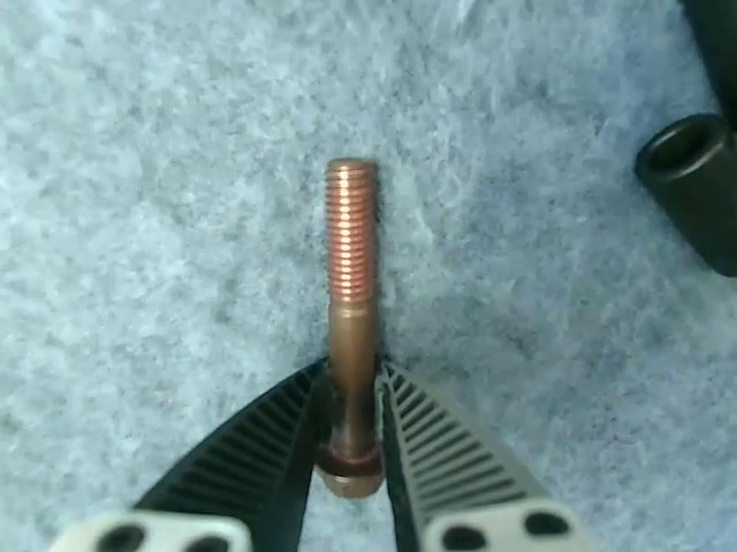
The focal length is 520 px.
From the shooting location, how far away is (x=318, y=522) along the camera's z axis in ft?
0.479

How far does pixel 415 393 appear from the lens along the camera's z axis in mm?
105

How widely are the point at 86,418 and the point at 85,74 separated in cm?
7.7

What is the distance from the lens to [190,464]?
0.087 m

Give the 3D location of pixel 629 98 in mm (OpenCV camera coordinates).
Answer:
(53, -36, 105)

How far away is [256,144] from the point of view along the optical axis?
100 mm

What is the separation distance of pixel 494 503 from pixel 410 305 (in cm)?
5.2

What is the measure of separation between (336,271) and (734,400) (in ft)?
0.398

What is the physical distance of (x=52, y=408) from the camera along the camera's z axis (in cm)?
12.0

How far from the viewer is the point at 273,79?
0.315 feet

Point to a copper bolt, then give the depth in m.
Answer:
(352, 309), 0.109 m

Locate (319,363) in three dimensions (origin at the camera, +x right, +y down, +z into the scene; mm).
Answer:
(-11, 20, 118)

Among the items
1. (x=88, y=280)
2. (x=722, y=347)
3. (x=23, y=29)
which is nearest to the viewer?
(x=23, y=29)

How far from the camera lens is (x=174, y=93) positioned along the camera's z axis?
0.311 feet

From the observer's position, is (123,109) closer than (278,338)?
Yes

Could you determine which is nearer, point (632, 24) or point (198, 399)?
point (632, 24)

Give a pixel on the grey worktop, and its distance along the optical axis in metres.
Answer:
[151, 173], 0.100 metres

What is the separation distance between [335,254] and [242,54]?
0.134 feet

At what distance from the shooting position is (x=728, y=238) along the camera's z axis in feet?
0.353
